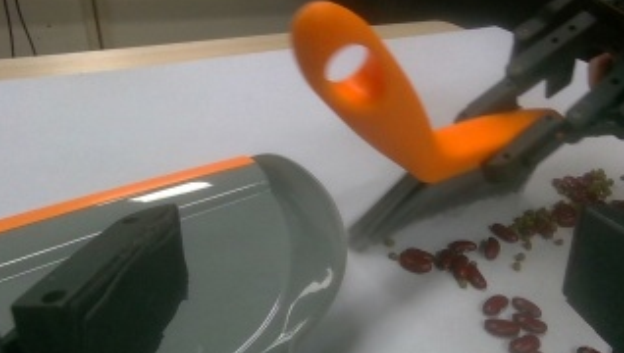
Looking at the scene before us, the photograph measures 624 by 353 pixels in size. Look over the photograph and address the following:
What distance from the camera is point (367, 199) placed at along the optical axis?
264 mm

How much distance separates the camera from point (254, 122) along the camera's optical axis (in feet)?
1.069

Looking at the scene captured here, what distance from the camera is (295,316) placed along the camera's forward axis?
7.37 inches

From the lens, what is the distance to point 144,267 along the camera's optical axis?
7.4 cm

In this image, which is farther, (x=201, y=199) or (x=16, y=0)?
(x=16, y=0)

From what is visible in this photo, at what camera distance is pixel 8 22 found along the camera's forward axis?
1.183 m

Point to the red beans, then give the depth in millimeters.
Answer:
(503, 328), 192 millimeters

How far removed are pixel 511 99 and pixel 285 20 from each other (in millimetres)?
1600

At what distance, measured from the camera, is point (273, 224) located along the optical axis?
0.234 metres

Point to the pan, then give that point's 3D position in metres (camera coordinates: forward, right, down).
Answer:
(240, 244), at (0.218, -0.036, 0.035)

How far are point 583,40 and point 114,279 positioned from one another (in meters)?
0.232

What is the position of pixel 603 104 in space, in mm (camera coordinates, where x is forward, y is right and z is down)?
(186, 131, -32)

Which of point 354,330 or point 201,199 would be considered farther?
point 201,199

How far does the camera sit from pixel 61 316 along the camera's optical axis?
0.057 m

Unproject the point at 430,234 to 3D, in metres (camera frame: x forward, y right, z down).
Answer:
(0.245, 0.069, 0.034)

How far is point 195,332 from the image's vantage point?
6.87 inches

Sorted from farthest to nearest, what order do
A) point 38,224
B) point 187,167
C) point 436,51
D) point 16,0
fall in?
point 16,0 → point 436,51 → point 187,167 → point 38,224

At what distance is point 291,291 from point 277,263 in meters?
0.018

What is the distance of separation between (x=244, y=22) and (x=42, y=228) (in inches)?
60.43
